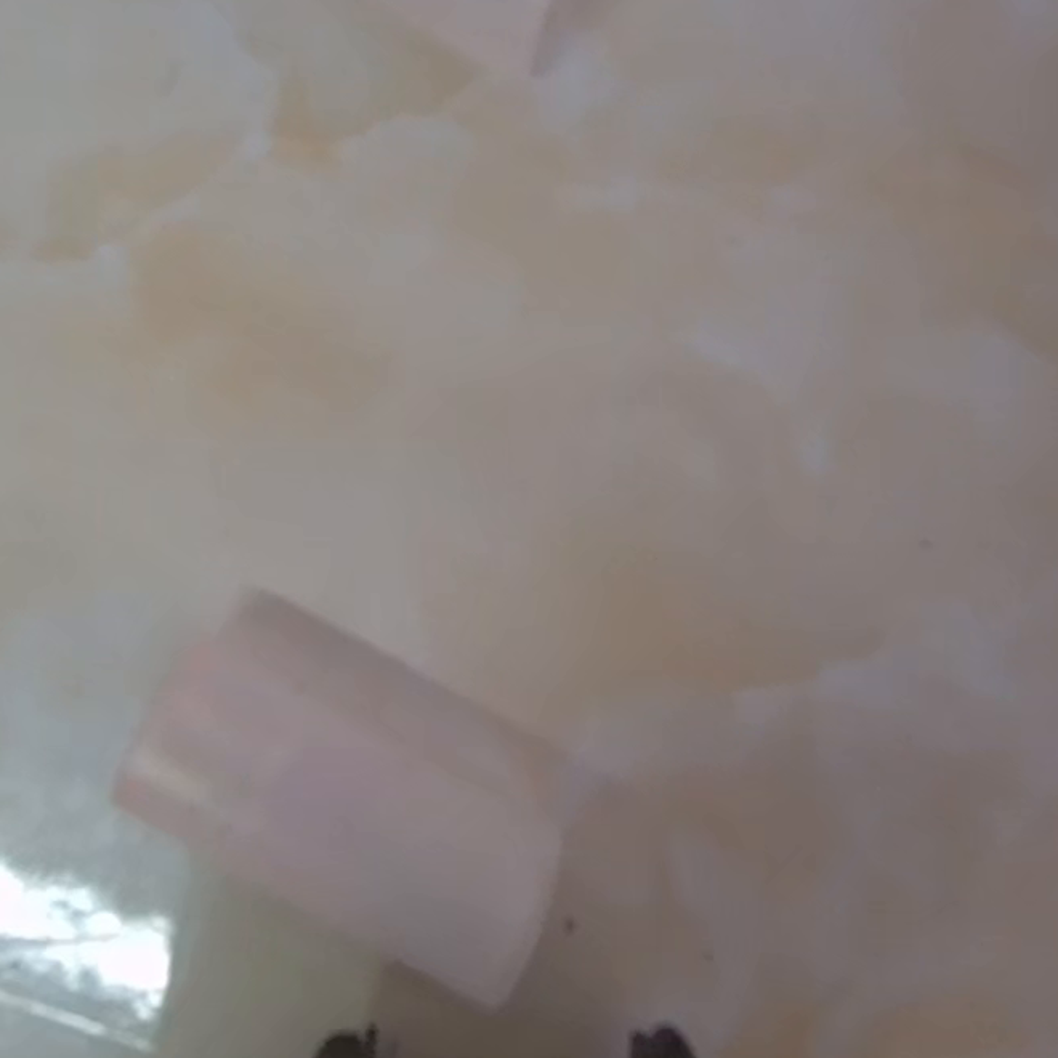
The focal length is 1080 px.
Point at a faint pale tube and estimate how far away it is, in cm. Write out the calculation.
Location: (353, 787)
Opposite edges: (165, 683), (549, 896)
Size in pixels = sqrt((549 - 165)^2 + (896 - 683)^2) = 439 px
Actual size ≈ 4.0 cm
Distance = focal length * actual size / size in pixels = 1080 * 4.0 / 439 = 9.8 cm
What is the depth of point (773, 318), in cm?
10.0
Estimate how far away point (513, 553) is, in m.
0.100
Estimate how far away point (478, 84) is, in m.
0.099
